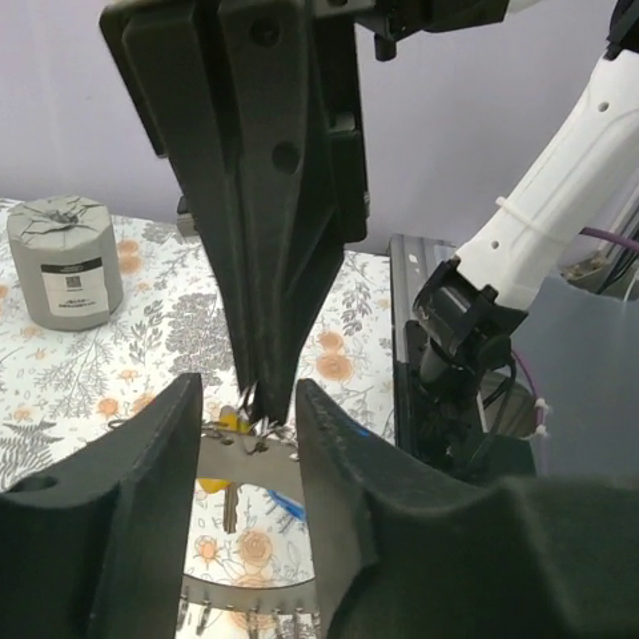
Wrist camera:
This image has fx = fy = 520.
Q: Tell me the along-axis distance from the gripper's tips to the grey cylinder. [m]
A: About 0.321 m along the axis.
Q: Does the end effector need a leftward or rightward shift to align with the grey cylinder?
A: Left.
